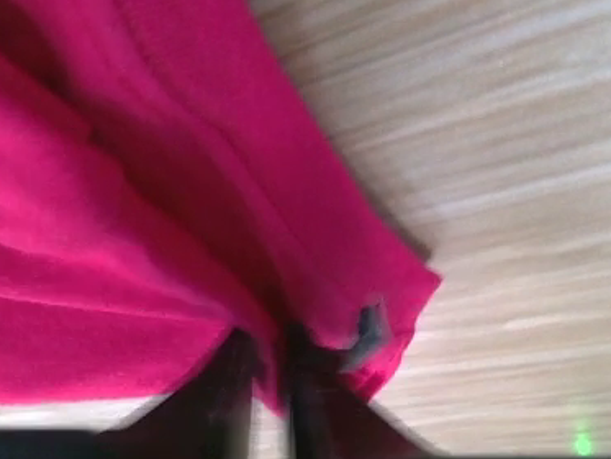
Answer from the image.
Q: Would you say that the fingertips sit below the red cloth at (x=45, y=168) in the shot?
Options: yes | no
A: yes
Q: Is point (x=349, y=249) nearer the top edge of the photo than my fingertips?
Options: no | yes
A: yes
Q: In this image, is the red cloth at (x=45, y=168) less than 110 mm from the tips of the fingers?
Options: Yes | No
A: Yes
